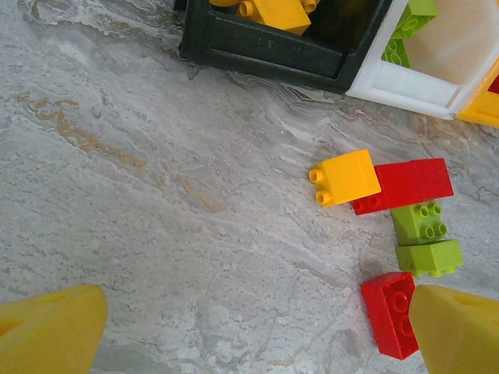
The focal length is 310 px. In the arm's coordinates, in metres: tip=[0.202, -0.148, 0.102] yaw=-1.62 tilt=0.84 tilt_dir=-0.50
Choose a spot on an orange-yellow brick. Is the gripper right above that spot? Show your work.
Orange-yellow brick: at (345, 178)
Spot straight below the gripper: (188, 291)
Gap right in the image ≈ 0.093 m
Gap up in the image ≈ 0.070 m
Image right, in the arm's axes = (cos(yaw), sin(yaw)) = (cos(-1.62), sin(-1.62)) = (-0.049, -0.999)
Image up, in the arm's axes = (-sin(yaw), cos(yaw)) = (0.999, -0.049)
Move = gap right × image right + gap up × image up = 0.093 × (-0.049, -0.999) + 0.070 × (0.999, -0.049) = (0.065, -0.096) m
Goal = tip + move = (0.202, -0.148) + (0.065, -0.096) = (0.267, -0.244) m
Distance to move = √(0.065² + (-0.096)²) = 0.116 m
Lined up (within 0.02 m)? 0.116 ≥ 0.02, so no
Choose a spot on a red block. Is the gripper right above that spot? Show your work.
Red block: at (432, 174)
Spot straight below the gripper: (188, 291)
Gap right in the image ≈ 0.176 m
Gap up in the image ≈ 0.083 m
Image right, in the arm's axes = (cos(yaw), sin(yaw)) = (cos(-1.62), sin(-1.62)) = (-0.049, -0.999)
Image up, in the arm's axes = (-sin(yaw), cos(yaw)) = (0.999, -0.049)
Move = gap right × image right + gap up × image up = 0.176 × (-0.049, -0.999) + 0.083 × (0.999, -0.049) = (0.074, -0.180) m
Goal = tip + move = (0.202, -0.148) + (0.074, -0.180) = (0.276, -0.328) m
Distance to move = √(0.074² + (-0.180)²) = 0.195 m
Lined up (within 0.02 m)? 0.195 ≥ 0.02, so no
